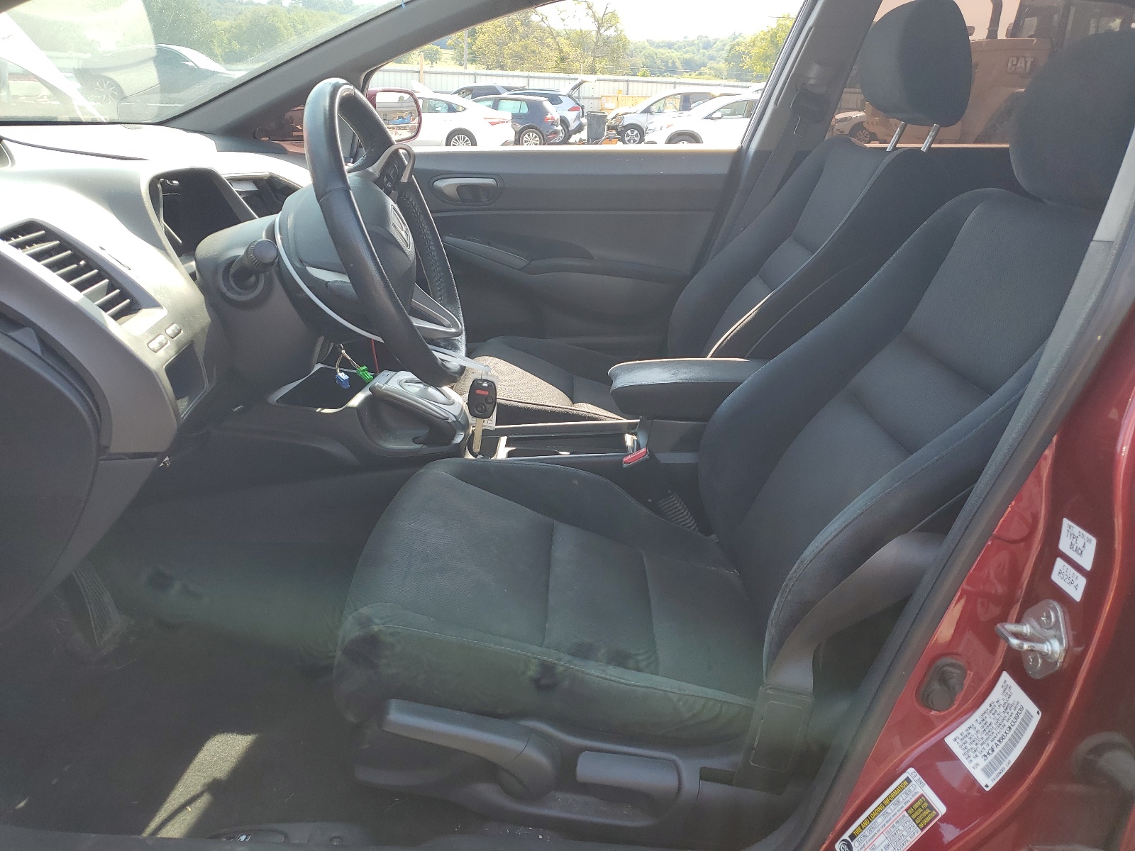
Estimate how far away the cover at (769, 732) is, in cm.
87.9
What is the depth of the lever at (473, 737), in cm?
89.1
